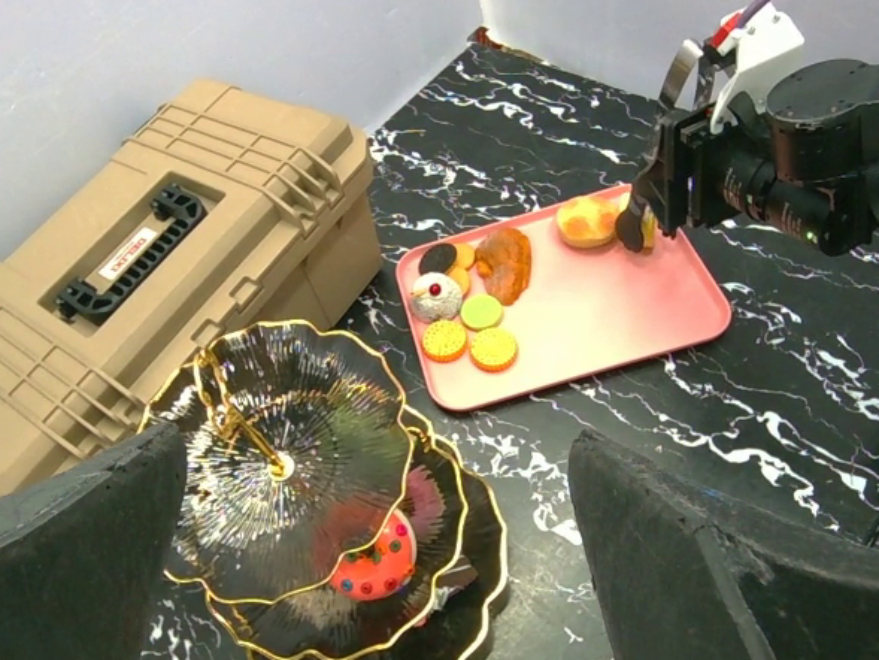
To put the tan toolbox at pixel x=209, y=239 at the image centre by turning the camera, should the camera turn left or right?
left
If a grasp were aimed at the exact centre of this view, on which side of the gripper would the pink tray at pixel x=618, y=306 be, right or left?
right
